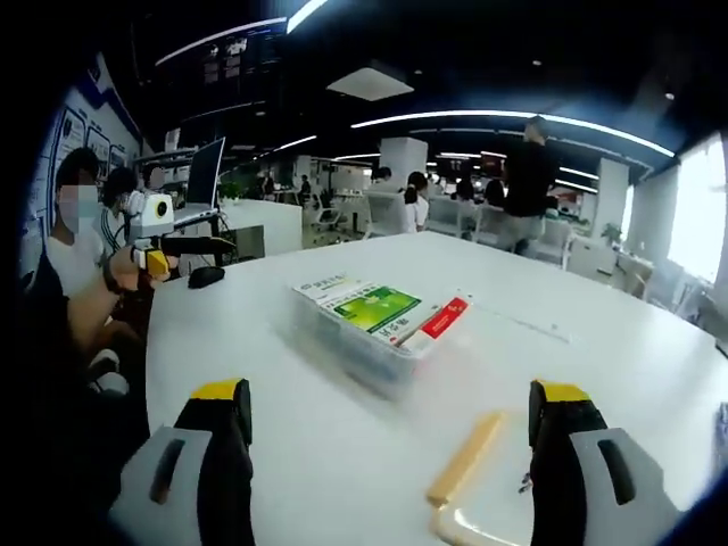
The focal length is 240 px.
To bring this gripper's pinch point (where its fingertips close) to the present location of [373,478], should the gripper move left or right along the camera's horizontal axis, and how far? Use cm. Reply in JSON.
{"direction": "left", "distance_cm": 2.4}

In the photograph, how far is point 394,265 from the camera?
66.4 centimetres

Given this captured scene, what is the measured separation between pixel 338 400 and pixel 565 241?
292.6 centimetres

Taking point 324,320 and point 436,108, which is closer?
point 324,320

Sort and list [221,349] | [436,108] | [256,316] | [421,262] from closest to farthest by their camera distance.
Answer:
1. [221,349]
2. [256,316]
3. [421,262]
4. [436,108]

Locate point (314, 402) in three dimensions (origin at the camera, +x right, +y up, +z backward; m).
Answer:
(-0.080, -0.136, -0.229)

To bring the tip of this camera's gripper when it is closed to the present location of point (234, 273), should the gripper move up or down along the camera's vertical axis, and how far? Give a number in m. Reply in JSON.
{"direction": "up", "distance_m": 0.065}

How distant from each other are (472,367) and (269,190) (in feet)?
17.884

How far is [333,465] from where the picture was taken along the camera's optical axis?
0.161 m

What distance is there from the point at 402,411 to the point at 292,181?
552.4 centimetres

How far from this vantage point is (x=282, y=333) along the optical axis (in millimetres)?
334

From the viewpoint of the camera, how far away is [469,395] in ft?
0.830

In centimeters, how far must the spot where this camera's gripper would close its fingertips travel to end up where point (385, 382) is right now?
15.8

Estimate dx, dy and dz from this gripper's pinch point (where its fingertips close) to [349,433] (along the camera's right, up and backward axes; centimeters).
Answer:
(-4.9, -9.7, -6.9)

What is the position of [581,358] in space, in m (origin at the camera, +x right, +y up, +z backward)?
(0.337, -0.142, -0.300)

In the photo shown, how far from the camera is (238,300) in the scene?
403 mm

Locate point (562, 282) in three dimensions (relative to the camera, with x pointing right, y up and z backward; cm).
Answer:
(59.0, -1.8, -66.0)

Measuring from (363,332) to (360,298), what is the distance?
8.6 cm

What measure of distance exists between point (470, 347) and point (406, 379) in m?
0.124

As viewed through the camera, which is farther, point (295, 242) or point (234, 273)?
point (295, 242)

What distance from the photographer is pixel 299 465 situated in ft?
0.505

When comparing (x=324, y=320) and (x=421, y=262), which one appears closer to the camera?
(x=324, y=320)

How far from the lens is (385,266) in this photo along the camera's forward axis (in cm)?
65.0

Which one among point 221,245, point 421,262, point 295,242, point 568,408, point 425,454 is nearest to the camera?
point 568,408

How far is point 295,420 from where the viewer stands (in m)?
0.201

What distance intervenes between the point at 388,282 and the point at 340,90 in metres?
3.631

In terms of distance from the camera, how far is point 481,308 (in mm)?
462
